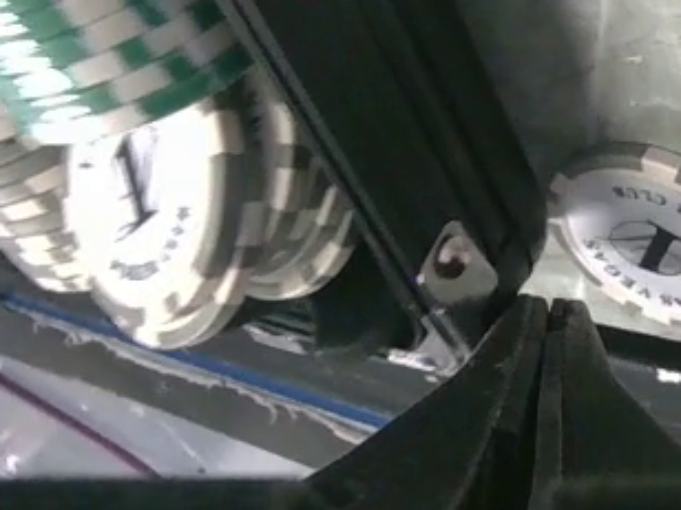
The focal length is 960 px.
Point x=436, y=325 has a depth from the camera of 130 mm.
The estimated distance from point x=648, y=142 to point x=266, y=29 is 59 mm.
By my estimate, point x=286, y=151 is 126 mm from the camera.
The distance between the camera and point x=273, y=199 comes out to 127 mm.
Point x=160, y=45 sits 111 mm from the camera.
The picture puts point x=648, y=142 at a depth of 130 mm.
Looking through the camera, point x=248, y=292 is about 144 mm away.
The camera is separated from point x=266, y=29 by 101 mm.
